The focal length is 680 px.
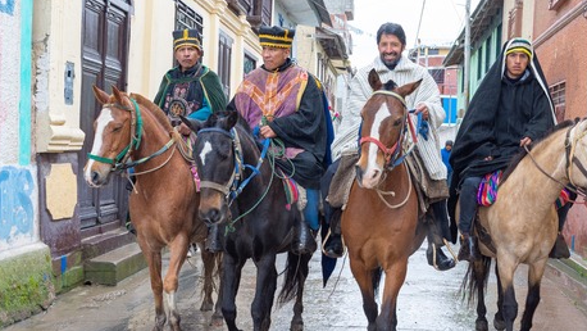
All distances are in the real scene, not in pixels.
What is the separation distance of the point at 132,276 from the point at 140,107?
3549 millimetres

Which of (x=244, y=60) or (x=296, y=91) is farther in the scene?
(x=244, y=60)

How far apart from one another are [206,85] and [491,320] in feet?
11.4

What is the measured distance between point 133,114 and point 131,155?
323 millimetres

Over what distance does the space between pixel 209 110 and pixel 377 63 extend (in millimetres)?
1755

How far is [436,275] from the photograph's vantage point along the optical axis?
28.7 ft

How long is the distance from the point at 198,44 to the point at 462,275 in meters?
4.73

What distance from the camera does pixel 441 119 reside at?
4.93 metres

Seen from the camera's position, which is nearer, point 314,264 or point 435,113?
point 435,113

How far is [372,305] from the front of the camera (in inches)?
187

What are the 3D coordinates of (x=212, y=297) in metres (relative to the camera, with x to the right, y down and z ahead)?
(-0.81, 1.31, 6.83)

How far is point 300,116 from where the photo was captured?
513cm

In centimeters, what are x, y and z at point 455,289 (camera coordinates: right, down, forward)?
(188, 143, 783)

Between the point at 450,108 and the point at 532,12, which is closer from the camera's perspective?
the point at 532,12

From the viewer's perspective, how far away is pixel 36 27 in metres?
6.92

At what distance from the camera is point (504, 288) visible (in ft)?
16.5

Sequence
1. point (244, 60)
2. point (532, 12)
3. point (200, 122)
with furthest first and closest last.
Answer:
point (244, 60), point (532, 12), point (200, 122)

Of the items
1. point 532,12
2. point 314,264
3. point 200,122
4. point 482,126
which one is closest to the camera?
point 200,122

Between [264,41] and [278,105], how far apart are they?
507 millimetres

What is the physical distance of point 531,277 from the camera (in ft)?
17.4

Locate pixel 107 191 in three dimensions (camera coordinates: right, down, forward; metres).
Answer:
(-2.54, 0.36, 9.36)

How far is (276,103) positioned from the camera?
5229 mm

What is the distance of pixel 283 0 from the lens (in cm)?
2588
